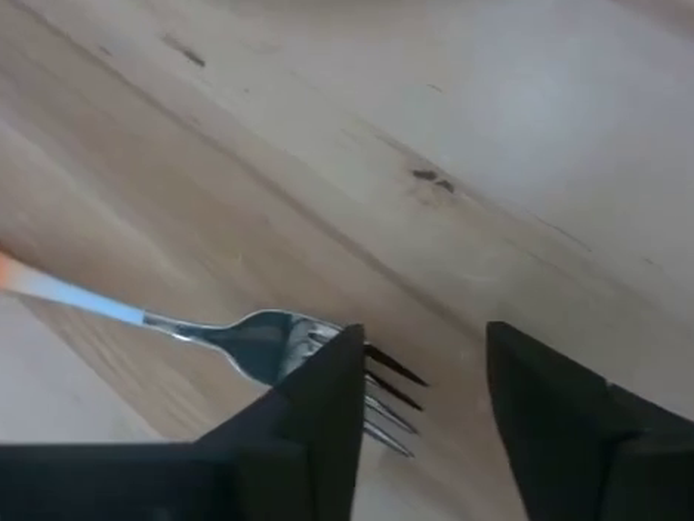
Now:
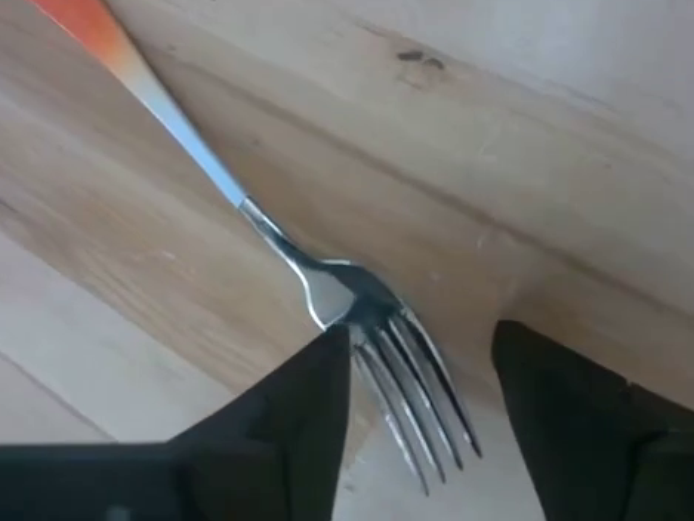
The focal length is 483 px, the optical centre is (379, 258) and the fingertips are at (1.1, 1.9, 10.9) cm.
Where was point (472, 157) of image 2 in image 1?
[468, 277]
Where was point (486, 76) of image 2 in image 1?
[491, 206]
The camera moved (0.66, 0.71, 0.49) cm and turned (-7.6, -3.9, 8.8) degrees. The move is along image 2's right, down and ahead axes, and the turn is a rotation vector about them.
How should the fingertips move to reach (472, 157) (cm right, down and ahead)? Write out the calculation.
Match in image 1: (468, 277)
Lens distortion: small
Corrected for the turn = (468, 277) rotated by (7.6, 3.9, -8.8) degrees = (500, 196)
Shift in y = 196 - 157 = 39 px
Pixels from centre = 196 - 258 = -62 px
Depth = (focal length * move down - pixels from centre * move ahead) / shift = (483 * 0.71 - (-62) * 0.49) / 39 = (342.93 - (-30.38)) / 39 = 373.31 / 39 = 9.6 cm
Right of the camera = (x - centre x) * depth / focal length = (472 - 379) * 9.6 / 483 = 1.8 cm
Down from the camera = (y - centre y) * depth / focal length = (157 - 258) * 9.6 / 483 = -2.0 cm
Offset = (right, down, depth) - fingertips = (1.8, -2.0, 9.6) - (1.1, 1.9, 10.9) = (0.7, -3.9, -1.3) cm
Would the fingertips close on that exact spot? no
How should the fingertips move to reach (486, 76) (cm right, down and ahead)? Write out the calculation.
Match in image 1: (491, 206)
Lens distortion: small
Corrected for the turn = (491, 206) rotated by (7.6, 3.9, -8.8) degrees = (515, 118)
Shift in y = 118 - 76 = 42 px
Pixels from centre = 118 - 258 = -140 px
Depth = (focal length * move down - pixels from centre * move ahead) / shift = (483 * 0.71 - (-140) * 0.49) / 42 = (342.93 - (-68.6)) / 42 = 411.53 / 42 = 9.8 cm
Right of the camera = (x - centre x) * depth / focal length = (486 - 379) * 9.8 / 483 = 2.2 cm
Down from the camera = (y - centre y) * depth / focal length = (76 - 258) * 9.8 / 483 = -3.7 cm
Offset = (right, down, depth) - fingertips = (2.2, -3.7, 9.8) - (1.1, 1.9, 10.9) = (1.1, -5.6, -1.1) cm
Would the fingertips close on that exact spot? no
